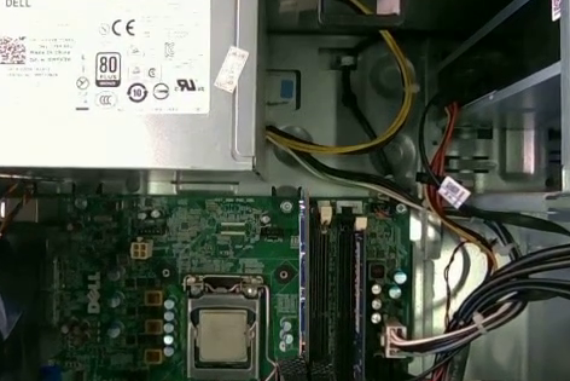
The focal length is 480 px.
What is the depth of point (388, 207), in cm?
30.4
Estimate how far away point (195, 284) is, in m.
0.301
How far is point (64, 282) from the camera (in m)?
0.305
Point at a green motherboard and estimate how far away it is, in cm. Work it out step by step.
Location: (176, 311)
Edges: (56, 328), (307, 328)
Apparent size = 307 - 56 = 251 px
Actual size ≈ 16.0 cm
Distance from the camera = focal length × actual size / apparent size = 480 × 16.0 / 251 = 30.6 cm
